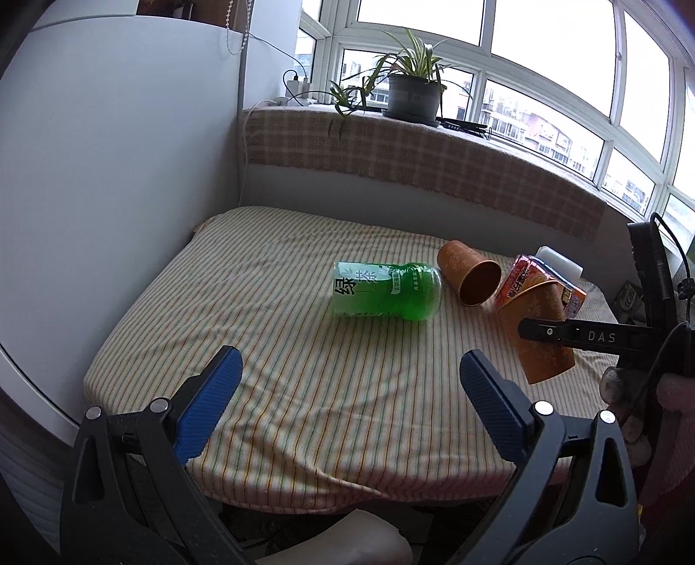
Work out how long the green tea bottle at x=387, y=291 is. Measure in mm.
114 mm
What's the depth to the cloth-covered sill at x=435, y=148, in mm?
482 mm
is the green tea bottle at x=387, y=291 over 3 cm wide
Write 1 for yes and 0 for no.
1
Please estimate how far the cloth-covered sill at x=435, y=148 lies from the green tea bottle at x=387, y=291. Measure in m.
0.372 m
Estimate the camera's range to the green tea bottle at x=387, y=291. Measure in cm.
27.2 cm
